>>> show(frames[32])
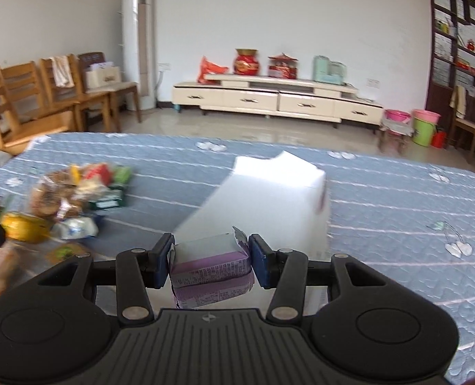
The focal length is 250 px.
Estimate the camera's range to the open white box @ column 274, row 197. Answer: About 1.3 ft from the camera.
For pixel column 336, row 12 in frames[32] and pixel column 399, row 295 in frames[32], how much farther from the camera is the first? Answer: It's 6.7 ft farther away.
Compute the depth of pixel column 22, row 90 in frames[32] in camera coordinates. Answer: 4.4 ft.
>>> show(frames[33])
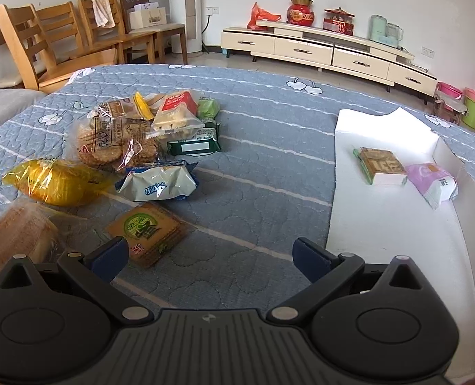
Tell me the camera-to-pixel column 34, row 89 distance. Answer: Maybe 2.4 ft.
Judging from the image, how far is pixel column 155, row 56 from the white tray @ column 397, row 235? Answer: My estimate is 7.3 ft.
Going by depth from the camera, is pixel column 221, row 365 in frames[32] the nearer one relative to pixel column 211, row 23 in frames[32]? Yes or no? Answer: yes
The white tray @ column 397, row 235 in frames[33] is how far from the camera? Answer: Somewhere near 0.6 ft.
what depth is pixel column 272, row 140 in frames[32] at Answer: I'd estimate 7.2 ft.
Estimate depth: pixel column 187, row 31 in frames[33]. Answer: Pixel column 187, row 31 in frames[33] sits about 7.7 ft away.
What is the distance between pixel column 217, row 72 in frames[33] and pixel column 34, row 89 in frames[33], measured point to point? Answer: Roughly 2.8 ft in a straight line.
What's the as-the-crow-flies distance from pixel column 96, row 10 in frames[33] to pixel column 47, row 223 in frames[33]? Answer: Best guess: 7.3 ft.
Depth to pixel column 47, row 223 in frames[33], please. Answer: It's about 0.5 ft away.
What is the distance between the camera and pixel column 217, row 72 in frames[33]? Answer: Roughly 1.6 ft.
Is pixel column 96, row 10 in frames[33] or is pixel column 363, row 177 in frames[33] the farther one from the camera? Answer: That would be pixel column 96, row 10 in frames[33].
